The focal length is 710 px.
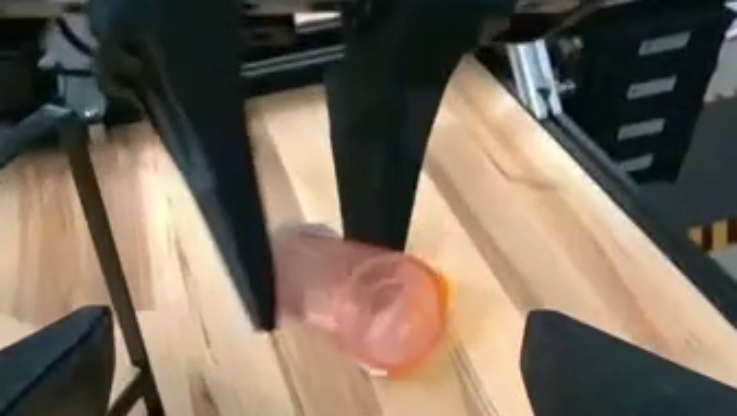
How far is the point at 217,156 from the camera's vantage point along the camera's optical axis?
158 millimetres

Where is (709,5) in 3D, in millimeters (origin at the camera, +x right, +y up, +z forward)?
(283, 170, 640)

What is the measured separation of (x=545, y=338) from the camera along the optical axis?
4.09 inches

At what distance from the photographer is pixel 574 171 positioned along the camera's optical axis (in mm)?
479

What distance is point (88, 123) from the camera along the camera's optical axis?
501 mm

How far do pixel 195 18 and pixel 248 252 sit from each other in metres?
0.054

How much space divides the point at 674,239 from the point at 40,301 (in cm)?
36.7

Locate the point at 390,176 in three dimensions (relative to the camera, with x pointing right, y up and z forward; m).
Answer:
(0.005, 0.008, 0.191)

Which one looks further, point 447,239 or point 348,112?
point 447,239

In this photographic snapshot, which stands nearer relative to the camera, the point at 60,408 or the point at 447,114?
the point at 60,408

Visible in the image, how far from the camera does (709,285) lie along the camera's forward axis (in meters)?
0.399

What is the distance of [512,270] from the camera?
0.414 m

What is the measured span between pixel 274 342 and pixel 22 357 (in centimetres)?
29.7

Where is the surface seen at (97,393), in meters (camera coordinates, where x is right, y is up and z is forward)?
(-0.037, -0.025, 0.092)

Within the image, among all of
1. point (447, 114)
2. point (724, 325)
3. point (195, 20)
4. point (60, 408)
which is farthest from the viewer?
point (447, 114)

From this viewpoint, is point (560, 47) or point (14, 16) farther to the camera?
point (560, 47)

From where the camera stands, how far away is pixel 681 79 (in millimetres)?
677

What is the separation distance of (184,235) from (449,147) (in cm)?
19.3

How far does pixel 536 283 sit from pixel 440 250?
0.057m

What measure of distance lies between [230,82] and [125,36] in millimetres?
25

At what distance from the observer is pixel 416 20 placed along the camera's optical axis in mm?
175

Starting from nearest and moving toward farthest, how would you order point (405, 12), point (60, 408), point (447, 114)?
point (60, 408), point (405, 12), point (447, 114)

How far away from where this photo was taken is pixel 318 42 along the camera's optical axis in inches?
22.99
